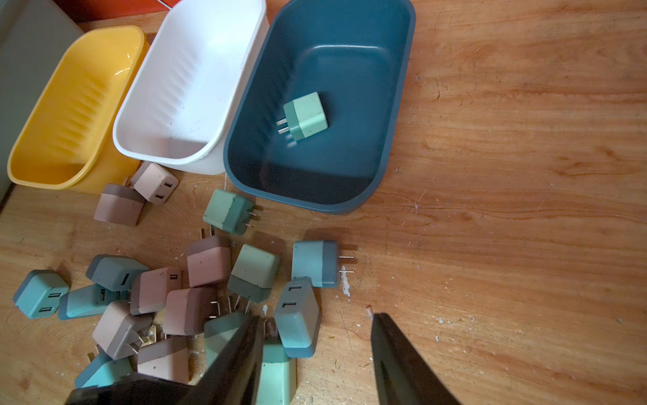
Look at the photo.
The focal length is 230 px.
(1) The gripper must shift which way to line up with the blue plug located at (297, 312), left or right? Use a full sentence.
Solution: From the hand's current position, the blue plug located at (297, 312) is to the left.
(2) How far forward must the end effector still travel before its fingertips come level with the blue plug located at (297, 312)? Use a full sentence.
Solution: The along-axis distance from the fingertips to the blue plug located at (297, 312) works out to 6.3 centimetres.
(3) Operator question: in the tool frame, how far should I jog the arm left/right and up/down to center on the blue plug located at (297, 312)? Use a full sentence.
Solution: The in-plane displacement from the gripper axis to the blue plug located at (297, 312) amounts to 1.6 centimetres to the left and 7.3 centimetres down.
